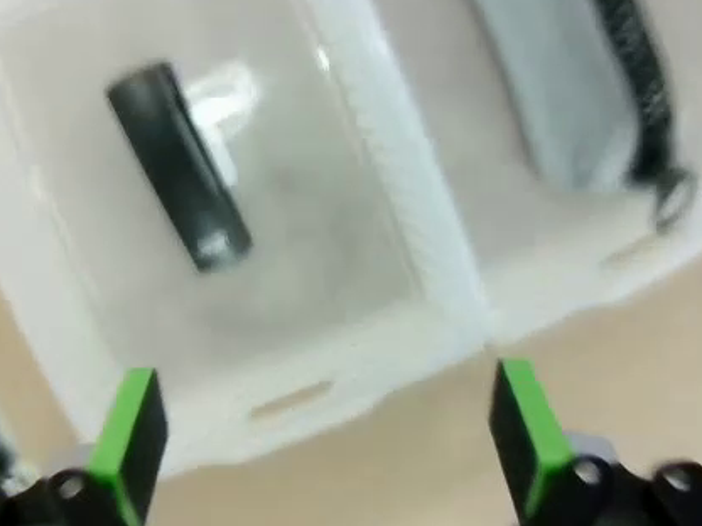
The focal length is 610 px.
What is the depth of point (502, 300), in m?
0.332
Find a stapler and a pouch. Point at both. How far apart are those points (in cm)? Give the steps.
Stapler: pixel (179, 169), depth ≈ 30.2 cm
Pouch: pixel (542, 24), depth ≈ 30.2 cm
Offset across the image ≈ 20.4 cm
Depth offset = 30.2 - 30.2 = 0.0 cm
Straight-line distance = √(offset across the image² + depth offset²) = √(20.4² + 0.0²) = 20.4 cm
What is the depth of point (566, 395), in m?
0.383
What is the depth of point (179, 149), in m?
0.299
